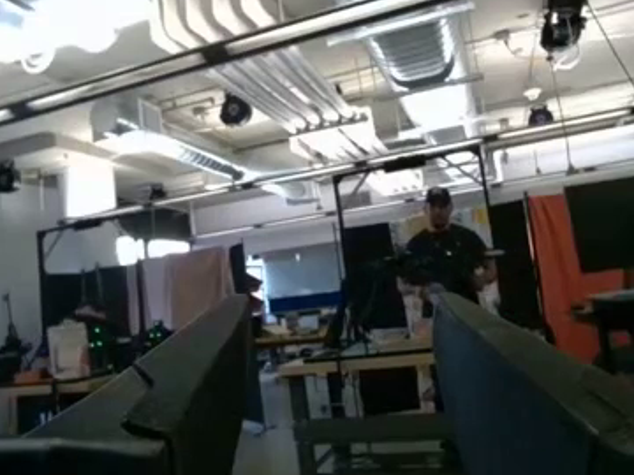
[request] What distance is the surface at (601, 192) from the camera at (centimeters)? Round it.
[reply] Its depth is about 273cm.
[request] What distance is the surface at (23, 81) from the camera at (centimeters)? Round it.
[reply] Its depth is about 351cm.
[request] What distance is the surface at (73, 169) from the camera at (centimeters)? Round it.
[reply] Its depth is about 478cm.
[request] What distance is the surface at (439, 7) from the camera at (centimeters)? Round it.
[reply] Its depth is about 260cm.
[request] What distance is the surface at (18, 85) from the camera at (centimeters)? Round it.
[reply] Its depth is about 355cm.
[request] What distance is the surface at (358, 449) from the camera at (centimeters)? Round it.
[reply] Its depth is about 230cm.
